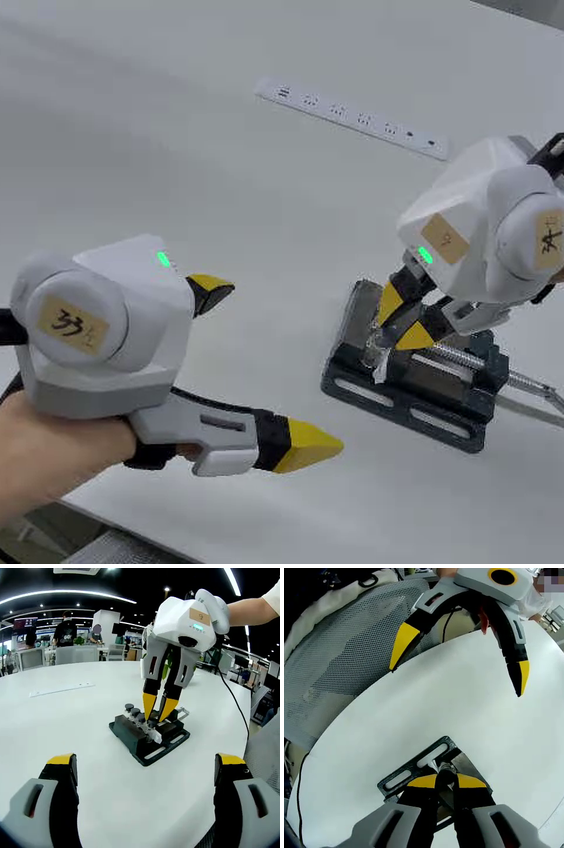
how far is it the point at x=531, y=712 to the dark stopper at x=446, y=770
Use cm.
~22.7 cm
Find how much deeper the point at x=504, y=699 is than the point at x=464, y=765 in this image. Use cm.
6.4 cm behind.
What distance is there between the point at x=504, y=699 and the point at x=464, y=765? Use cm.
About 15.3 cm.
What's the range from the camera to the dark stopper at x=446, y=770? Use cm.
Approximately 11.4 cm.
Say the depth of the point at x=535, y=693. Use cm.
It's 20.1 cm away.
